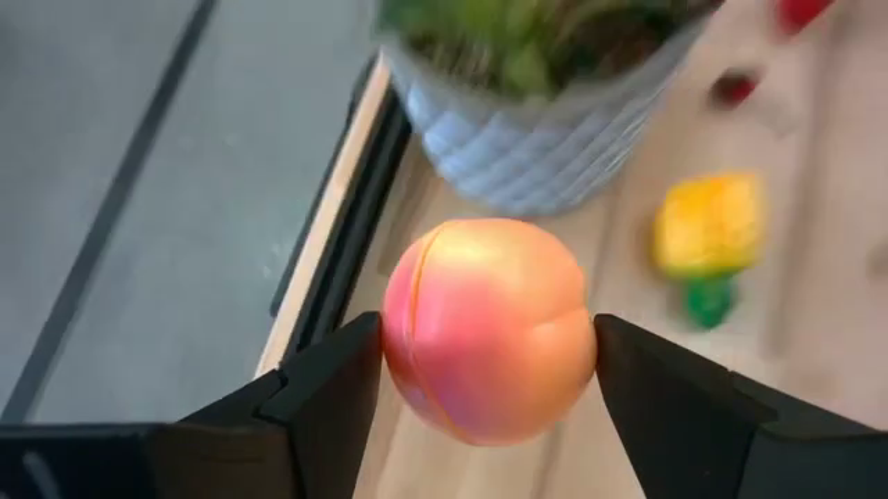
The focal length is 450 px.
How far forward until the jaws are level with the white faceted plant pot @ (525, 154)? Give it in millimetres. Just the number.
87
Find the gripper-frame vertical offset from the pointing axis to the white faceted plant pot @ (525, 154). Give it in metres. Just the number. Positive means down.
-0.031
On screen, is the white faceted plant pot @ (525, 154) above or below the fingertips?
above
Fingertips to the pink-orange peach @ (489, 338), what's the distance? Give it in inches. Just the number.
0.7
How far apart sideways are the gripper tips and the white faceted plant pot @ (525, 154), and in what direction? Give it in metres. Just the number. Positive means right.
+0.021
